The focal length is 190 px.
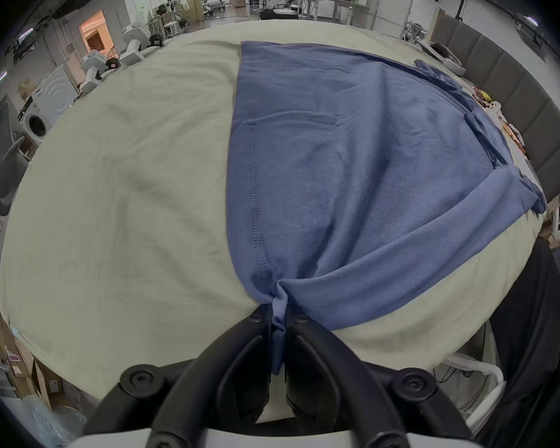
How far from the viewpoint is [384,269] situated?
10.7cm

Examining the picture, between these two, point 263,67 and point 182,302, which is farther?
point 263,67

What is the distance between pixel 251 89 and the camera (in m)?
0.170

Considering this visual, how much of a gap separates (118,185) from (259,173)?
139mm

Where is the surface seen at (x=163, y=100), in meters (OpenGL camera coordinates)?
(-0.151, 0.161, -0.179)

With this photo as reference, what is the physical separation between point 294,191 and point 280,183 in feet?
0.038

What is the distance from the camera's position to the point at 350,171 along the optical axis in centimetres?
12.9

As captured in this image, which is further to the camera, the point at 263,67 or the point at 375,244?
the point at 263,67

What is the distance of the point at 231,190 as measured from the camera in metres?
0.130

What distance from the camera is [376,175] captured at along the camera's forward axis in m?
0.129

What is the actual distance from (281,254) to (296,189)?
0.047 meters

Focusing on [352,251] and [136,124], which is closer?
[352,251]

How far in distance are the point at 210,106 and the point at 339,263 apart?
0.194m

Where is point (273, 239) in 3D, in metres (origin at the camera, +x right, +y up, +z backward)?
(-0.004, -0.009, -0.116)

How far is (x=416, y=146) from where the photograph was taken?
14.2 centimetres

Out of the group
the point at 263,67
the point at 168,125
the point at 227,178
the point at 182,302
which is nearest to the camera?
the point at 182,302

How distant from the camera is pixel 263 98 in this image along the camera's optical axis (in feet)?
0.525

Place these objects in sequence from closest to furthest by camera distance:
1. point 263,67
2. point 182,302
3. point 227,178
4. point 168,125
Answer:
1. point 182,302
2. point 227,178
3. point 168,125
4. point 263,67

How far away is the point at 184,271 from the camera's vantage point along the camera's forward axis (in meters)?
0.114

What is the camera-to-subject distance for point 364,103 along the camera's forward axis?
0.154m

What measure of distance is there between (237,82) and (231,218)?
0.175 metres

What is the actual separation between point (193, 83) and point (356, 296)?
30.4 cm

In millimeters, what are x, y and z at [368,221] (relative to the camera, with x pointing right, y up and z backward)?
(62, 2, -122)
